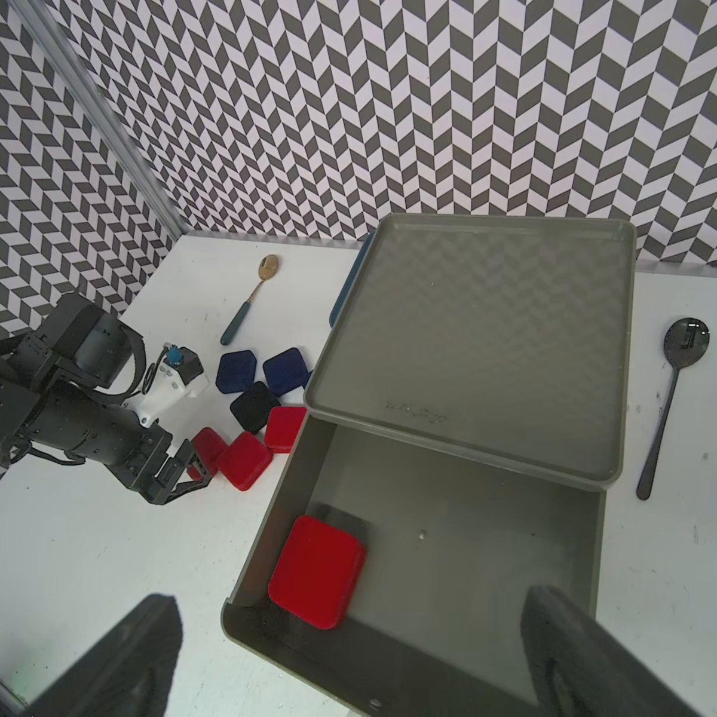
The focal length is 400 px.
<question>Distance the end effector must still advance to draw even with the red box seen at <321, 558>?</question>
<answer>Approx. 13.1 cm.</answer>
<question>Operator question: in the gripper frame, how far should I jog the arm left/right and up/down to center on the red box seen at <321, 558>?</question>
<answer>0.9 cm to the left; 14.0 cm down.</answer>
